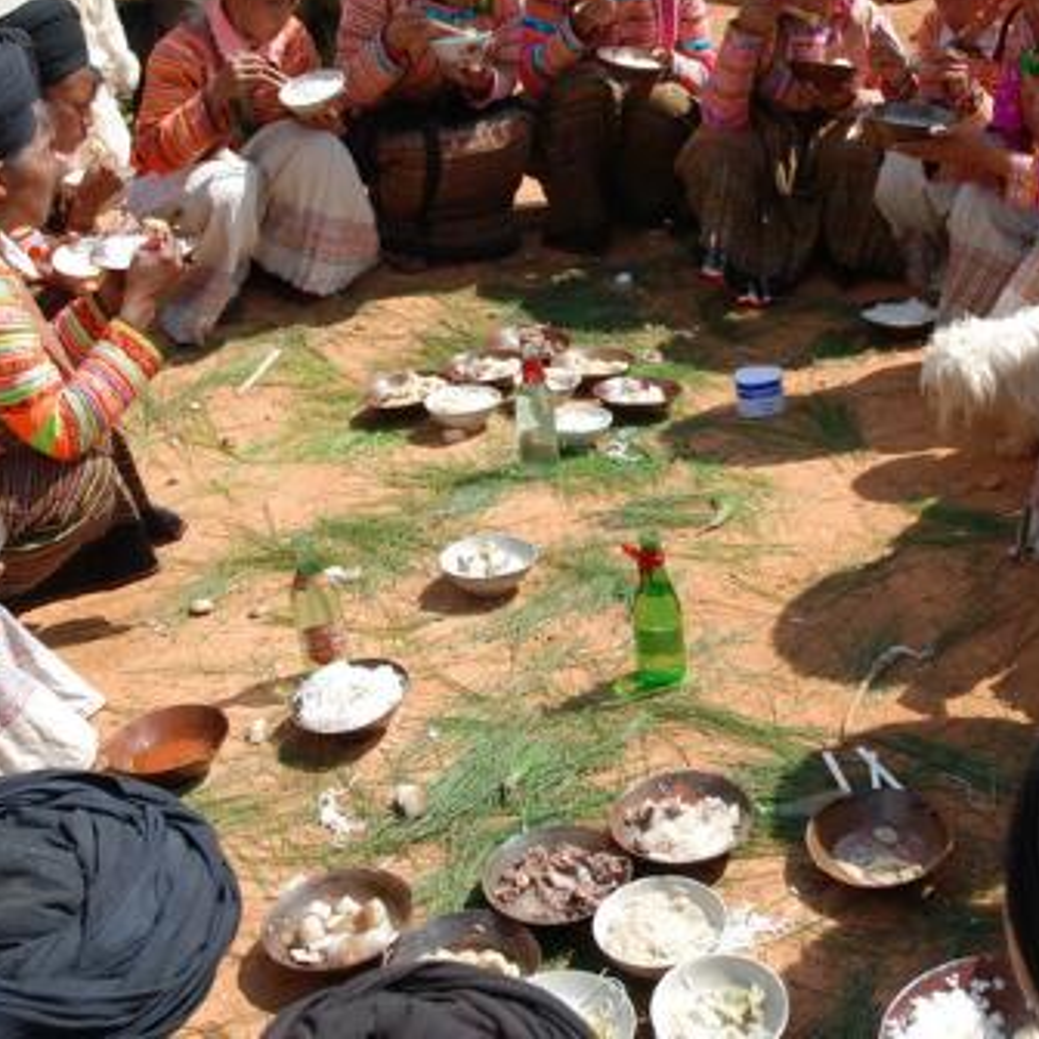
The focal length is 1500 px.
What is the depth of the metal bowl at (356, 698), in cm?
408.4
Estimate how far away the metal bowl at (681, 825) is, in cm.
367.5
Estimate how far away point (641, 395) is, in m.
5.895
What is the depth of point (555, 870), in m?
3.480
